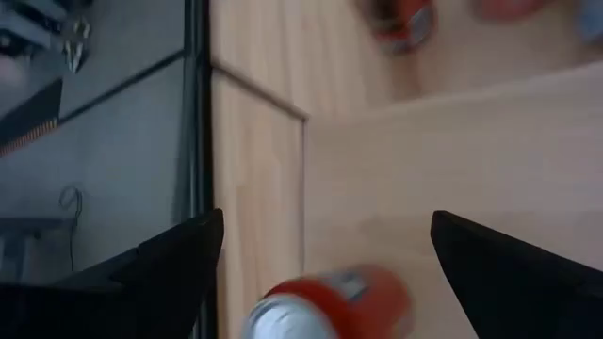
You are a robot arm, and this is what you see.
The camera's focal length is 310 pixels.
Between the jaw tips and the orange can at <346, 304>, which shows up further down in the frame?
the orange can at <346, 304>
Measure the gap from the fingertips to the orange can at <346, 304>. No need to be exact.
53 mm
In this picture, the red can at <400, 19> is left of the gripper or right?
right
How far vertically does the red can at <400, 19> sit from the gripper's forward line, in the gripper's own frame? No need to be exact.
up 90 mm
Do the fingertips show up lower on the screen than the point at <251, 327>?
no
